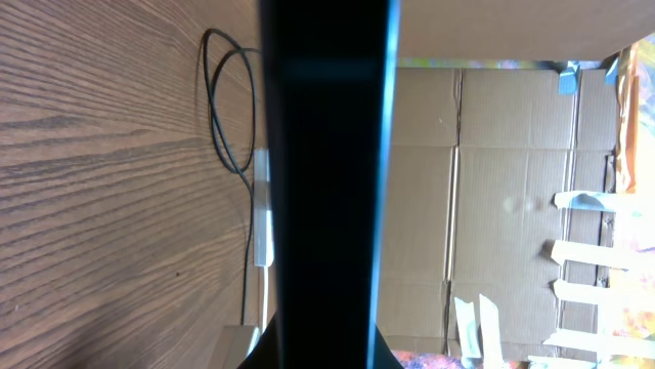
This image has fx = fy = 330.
The spot at pixel <146, 285> closer than the spot at pixel <396, 202>? Yep.
Tell me the distance from the viewpoint to the spot at pixel <632, 187>. Around 0.873 m.
Would you say the spot at pixel <542, 62> lies more than 0.7 m from where the camera is? Yep.
How far does the spot at pixel <616, 150> lie from the point of view of this shot? Around 0.871 m.
